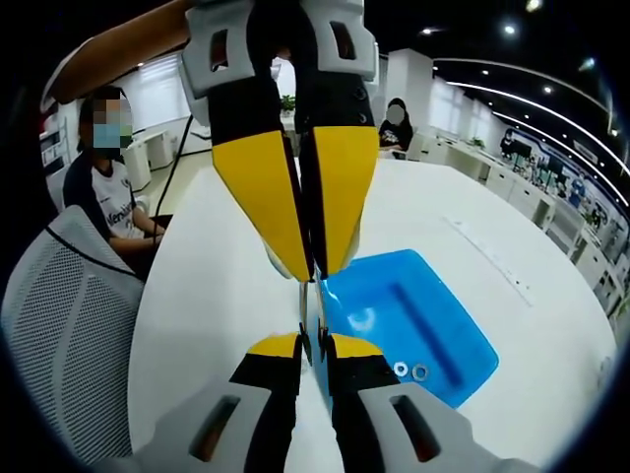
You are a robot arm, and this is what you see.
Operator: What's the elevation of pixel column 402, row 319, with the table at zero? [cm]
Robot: 0.0
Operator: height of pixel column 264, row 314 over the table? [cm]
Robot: 0.0
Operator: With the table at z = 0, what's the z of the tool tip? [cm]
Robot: 6.4
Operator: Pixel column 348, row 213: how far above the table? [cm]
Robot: 15.9
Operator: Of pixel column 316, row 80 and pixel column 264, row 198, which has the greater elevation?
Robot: pixel column 316, row 80
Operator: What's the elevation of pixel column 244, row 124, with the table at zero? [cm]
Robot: 18.4
